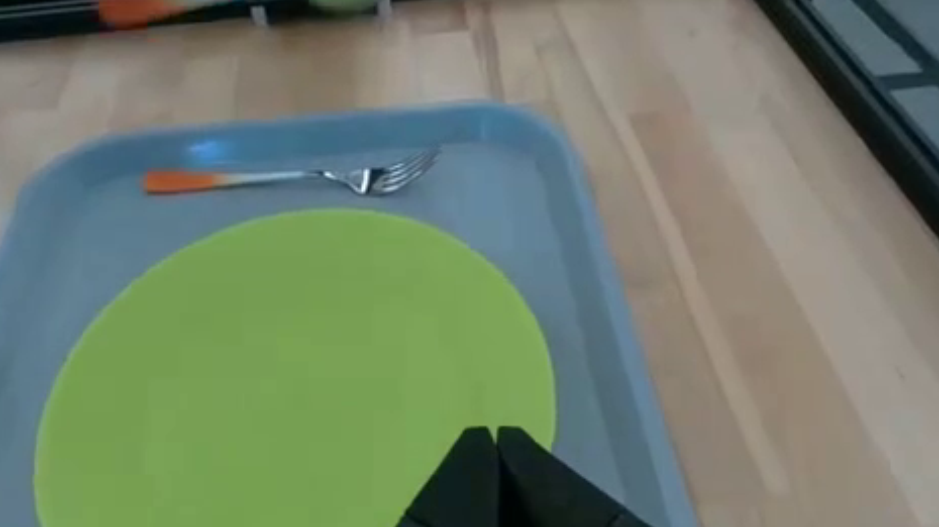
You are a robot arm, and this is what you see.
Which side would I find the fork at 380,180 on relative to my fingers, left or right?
left
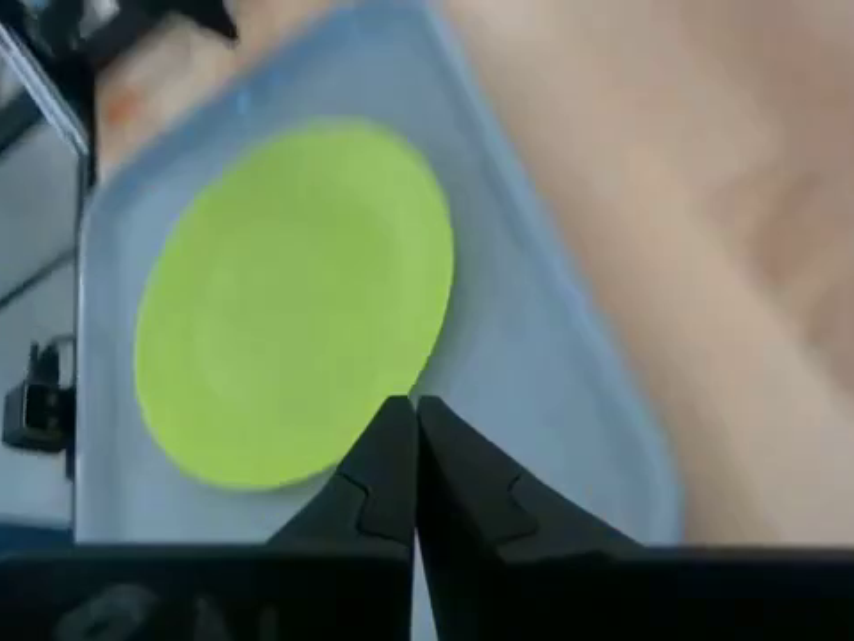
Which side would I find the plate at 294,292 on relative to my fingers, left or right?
left
